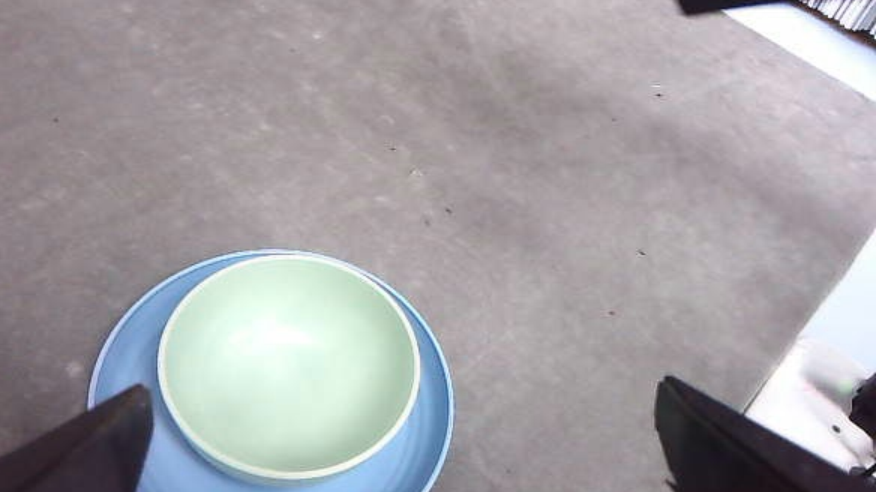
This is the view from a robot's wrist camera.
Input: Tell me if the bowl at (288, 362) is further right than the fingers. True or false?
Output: False.
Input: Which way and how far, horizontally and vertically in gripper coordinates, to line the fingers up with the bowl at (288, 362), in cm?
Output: 7.3 cm left, 14.5 cm down.
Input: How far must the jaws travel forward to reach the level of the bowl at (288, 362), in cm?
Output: Roughly 25.6 cm.
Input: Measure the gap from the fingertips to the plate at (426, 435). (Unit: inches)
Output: Roughly 10.6 in.
